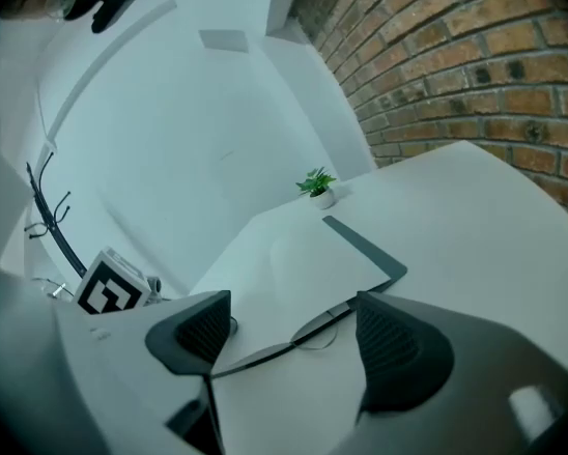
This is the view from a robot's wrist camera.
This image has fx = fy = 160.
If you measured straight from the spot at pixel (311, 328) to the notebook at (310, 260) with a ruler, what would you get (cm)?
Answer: 11.9 cm
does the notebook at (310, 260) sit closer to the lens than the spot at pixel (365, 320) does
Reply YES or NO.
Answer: NO
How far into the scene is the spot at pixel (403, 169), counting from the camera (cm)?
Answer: 29.8 cm
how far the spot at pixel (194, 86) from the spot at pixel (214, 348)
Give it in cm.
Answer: 97.1 cm
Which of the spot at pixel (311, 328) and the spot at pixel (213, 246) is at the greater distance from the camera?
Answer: the spot at pixel (213, 246)
